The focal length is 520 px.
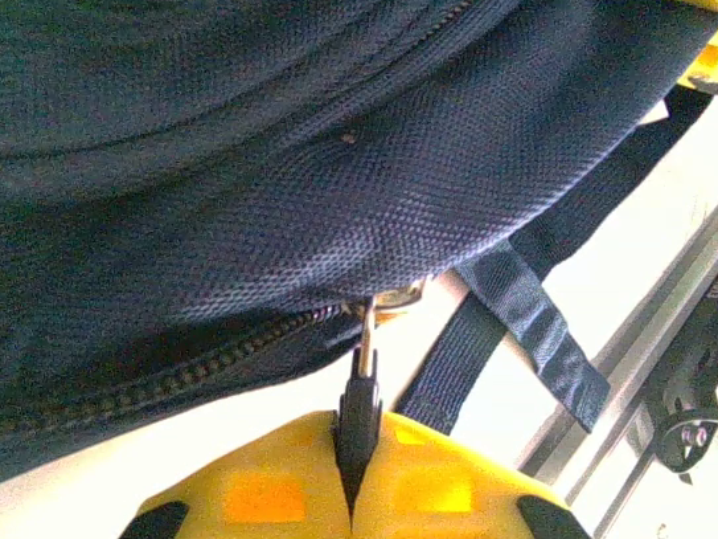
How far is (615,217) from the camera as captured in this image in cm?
24.0

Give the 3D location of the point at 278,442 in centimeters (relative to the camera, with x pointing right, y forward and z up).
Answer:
(-1.2, 8.0, -2.6)

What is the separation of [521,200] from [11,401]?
10.6 cm

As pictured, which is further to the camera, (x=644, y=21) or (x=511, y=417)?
(x=511, y=417)

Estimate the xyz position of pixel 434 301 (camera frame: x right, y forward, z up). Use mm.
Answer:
(26, 179, -11)

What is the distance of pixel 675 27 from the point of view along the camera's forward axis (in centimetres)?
10.3

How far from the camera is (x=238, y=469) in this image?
0.238 feet

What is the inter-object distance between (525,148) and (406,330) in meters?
0.086

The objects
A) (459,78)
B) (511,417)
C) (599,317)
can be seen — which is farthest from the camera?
(599,317)

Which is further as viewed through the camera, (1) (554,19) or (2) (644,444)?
(2) (644,444)

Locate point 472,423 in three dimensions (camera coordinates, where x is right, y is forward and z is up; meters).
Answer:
(0.041, 0.191, -0.055)

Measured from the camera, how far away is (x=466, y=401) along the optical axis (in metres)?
0.189

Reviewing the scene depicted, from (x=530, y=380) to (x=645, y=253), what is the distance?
0.102 metres

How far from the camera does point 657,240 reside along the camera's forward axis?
0.865 ft

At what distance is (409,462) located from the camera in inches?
2.92

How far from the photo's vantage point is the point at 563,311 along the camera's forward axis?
220mm

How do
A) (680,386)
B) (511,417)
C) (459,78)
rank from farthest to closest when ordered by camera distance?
(680,386), (511,417), (459,78)

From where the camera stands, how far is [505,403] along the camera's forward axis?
0.201 m

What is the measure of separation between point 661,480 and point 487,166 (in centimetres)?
25.2

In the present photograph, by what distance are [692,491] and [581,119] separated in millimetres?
277

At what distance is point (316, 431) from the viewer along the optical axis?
8.5cm

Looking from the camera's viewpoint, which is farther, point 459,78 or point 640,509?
point 640,509

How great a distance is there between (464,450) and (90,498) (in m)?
0.092
